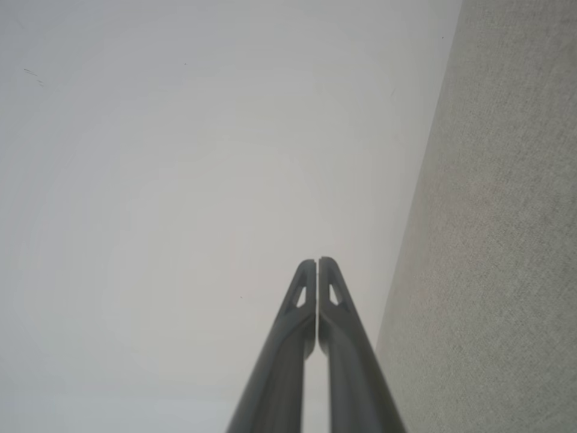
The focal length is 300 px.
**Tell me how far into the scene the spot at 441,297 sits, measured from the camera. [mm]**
approximately 275mm

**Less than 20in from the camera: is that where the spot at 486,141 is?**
yes

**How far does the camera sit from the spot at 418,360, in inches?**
approximately 13.2in

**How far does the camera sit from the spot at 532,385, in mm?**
approximately 162mm

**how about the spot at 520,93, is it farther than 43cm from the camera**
no

